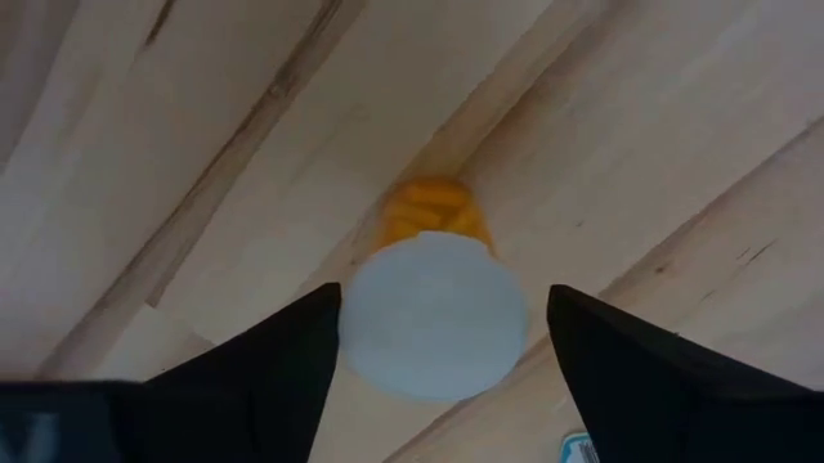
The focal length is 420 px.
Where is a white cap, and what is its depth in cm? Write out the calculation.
Position in the image: (433, 313)
Opposite edges: (340, 316), (525, 316)
Size in pixels = 525 - 340 = 185 px
Physical size ≈ 4.3 cm
Distance = focal length × physical size / size in pixels = 420 × 4.3 / 185 = 9.8 cm
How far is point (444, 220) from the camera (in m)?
0.133
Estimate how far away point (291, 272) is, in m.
0.168
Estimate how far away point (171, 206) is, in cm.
15.8
